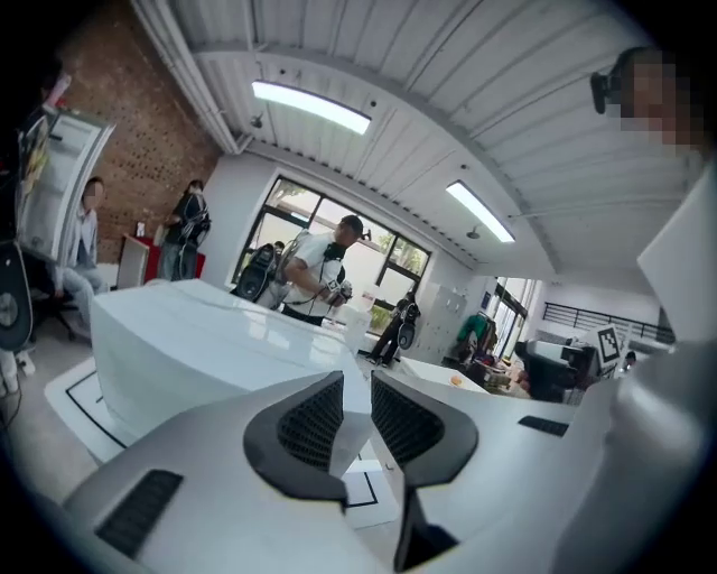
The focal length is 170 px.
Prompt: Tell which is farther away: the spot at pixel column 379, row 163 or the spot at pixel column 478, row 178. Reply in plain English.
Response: The spot at pixel column 379, row 163, it's more distant.

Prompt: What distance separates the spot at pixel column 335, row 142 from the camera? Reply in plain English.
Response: 6.3 feet.

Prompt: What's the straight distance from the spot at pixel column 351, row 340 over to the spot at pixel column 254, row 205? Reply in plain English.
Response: Looks like 9.6 feet.

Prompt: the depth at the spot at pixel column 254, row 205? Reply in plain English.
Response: 8.3 feet, roughly.

